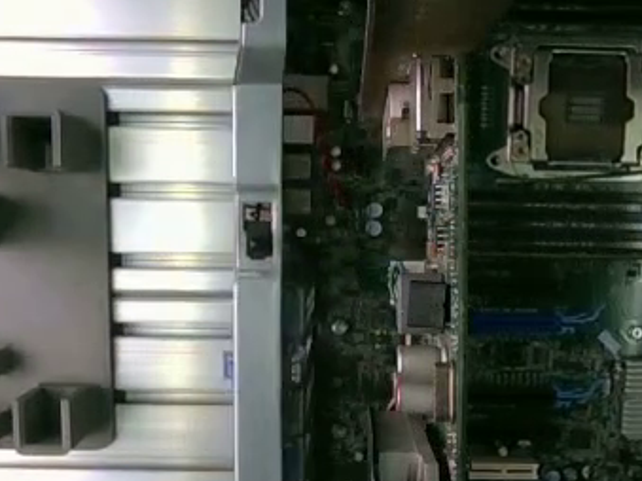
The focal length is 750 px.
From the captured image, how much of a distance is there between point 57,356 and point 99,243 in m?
0.070

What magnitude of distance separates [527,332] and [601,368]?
4.7cm

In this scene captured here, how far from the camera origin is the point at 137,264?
0.433 meters

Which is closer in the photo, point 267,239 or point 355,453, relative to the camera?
point 267,239

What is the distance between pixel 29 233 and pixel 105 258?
4.4 centimetres

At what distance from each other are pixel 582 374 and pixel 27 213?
323 millimetres

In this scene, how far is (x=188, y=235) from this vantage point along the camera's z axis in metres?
0.430

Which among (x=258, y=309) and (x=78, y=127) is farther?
(x=78, y=127)

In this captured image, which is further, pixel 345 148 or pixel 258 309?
pixel 345 148

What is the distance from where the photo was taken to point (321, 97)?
37.7cm

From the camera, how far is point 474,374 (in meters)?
0.406

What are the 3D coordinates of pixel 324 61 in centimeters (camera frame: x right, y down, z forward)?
(0.3, -9.4, 40.4)

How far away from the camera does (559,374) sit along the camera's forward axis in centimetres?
40.4

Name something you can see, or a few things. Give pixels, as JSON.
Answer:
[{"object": "gpu", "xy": [430, 336]}]

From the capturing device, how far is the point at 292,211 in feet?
1.280

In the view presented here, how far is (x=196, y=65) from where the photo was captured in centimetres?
42.6

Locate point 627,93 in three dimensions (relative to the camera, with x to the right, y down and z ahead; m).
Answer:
(0.163, -0.078, 0.394)

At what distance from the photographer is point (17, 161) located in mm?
395
